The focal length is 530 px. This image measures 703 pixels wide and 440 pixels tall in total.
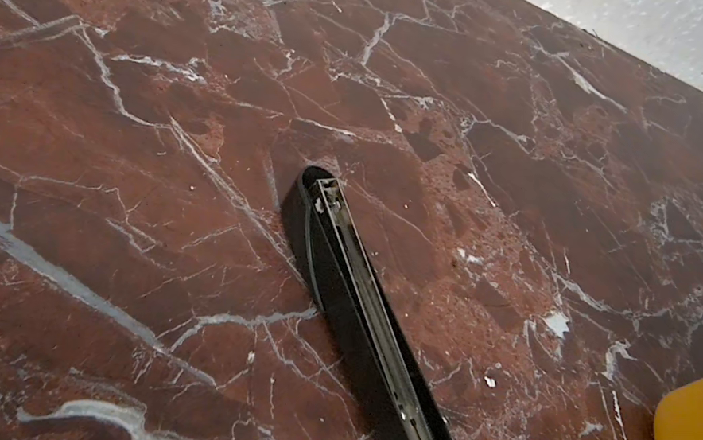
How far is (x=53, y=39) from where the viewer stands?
0.848 ft

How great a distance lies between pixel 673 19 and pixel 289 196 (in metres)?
0.617

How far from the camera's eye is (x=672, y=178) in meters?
0.565

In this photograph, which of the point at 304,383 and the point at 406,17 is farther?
the point at 406,17

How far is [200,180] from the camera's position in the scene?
270mm

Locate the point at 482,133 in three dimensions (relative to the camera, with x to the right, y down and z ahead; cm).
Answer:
(9.4, -6.4, 43.5)

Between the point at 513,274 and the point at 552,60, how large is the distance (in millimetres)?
280

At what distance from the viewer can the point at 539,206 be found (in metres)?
0.424

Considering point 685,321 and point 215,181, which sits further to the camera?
point 685,321

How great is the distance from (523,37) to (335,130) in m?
0.304

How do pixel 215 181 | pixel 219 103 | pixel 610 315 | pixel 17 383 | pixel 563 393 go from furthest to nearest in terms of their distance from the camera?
1. pixel 610 315
2. pixel 563 393
3. pixel 219 103
4. pixel 215 181
5. pixel 17 383

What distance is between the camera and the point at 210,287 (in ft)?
0.805

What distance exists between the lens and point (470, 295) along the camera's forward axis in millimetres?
340

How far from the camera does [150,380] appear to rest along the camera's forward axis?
211mm

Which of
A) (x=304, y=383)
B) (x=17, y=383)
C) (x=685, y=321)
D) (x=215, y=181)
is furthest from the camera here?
(x=685, y=321)

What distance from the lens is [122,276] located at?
0.223 metres

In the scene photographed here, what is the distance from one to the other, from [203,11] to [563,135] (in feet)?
1.055

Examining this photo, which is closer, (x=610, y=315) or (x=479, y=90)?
(x=610, y=315)

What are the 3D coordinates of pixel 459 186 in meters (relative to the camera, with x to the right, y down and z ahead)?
(0.068, -0.023, 0.387)

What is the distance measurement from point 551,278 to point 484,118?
12.6 centimetres

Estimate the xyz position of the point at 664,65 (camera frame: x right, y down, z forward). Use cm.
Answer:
(37.6, -18.4, 75.2)

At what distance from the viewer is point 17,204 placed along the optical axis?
20.9 centimetres

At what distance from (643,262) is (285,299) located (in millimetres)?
312
